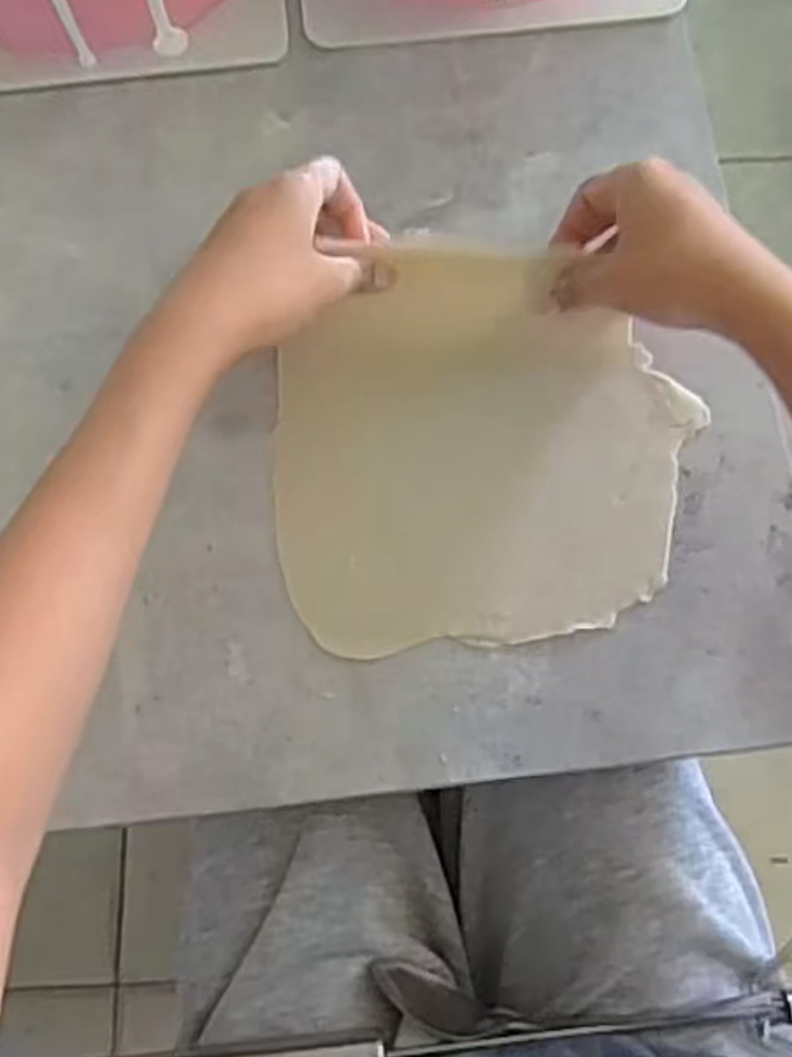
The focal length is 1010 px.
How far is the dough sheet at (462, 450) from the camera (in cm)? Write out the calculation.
Endpoints: (274, 425), (708, 423)
Real size ≈ 20.2 cm
Apparent size = √((708 − 274)² + (425 − 423)²) = 434 px
Distance = focal length × real size / apparent size = 1010 × 20.2 / 434 = 47.0 cm
